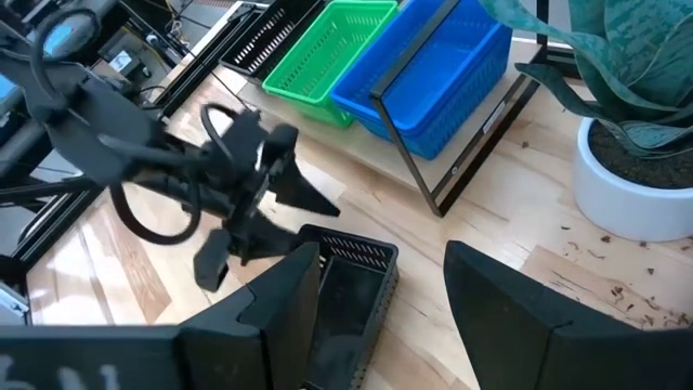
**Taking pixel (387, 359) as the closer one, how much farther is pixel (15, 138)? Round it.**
Roughly 71 cm.

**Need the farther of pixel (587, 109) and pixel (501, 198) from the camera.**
Pixel (501, 198).

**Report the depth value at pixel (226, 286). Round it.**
Roughly 45 cm.

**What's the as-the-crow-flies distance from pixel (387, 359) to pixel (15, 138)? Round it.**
Roughly 129 cm.

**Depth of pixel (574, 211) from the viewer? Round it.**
Roughly 31 cm.

